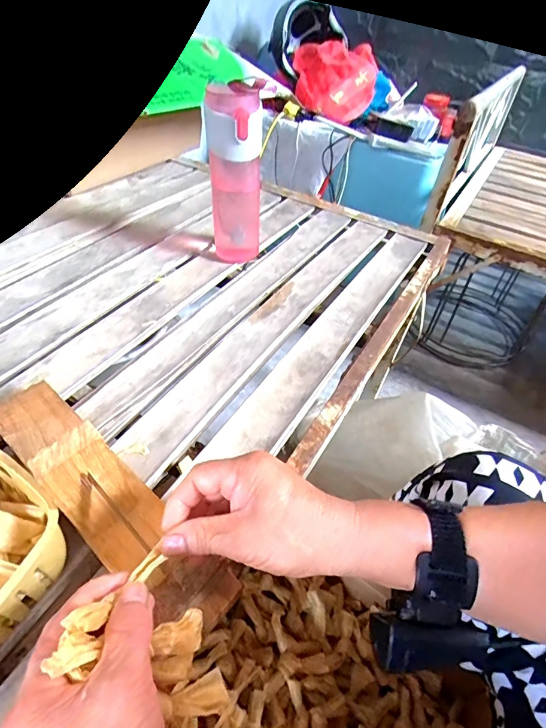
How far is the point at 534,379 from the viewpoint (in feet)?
3.662

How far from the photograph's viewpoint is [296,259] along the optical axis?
2.125 feet

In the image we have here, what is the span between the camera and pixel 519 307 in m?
1.340

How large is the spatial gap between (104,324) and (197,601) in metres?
0.349

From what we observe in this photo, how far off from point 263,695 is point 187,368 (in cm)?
33.0

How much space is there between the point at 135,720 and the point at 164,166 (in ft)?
2.938

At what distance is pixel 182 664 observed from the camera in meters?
0.227

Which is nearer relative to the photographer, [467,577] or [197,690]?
[197,690]

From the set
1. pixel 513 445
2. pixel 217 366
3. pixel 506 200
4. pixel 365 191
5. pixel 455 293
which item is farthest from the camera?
pixel 455 293

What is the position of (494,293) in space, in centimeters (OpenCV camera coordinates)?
(72.7, -23.2, 137.9)

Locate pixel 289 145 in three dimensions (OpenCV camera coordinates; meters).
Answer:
(0.047, -0.618, 1.190)

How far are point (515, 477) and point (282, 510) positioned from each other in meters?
0.205

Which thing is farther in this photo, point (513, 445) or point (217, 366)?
point (513, 445)

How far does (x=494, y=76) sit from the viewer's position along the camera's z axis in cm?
115.2

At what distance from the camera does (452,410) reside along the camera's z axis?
61.6 cm

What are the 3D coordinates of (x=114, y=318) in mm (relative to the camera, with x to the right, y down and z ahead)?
(-198, -56, 526)

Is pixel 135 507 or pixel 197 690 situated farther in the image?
pixel 135 507

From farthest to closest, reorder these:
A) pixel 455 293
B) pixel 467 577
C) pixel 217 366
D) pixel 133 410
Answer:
pixel 455 293, pixel 217 366, pixel 133 410, pixel 467 577

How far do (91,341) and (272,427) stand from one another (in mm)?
244

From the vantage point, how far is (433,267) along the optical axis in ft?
2.196

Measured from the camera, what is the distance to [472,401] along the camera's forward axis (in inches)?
41.41

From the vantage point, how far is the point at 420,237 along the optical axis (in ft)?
2.384

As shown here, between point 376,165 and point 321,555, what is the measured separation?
1060mm
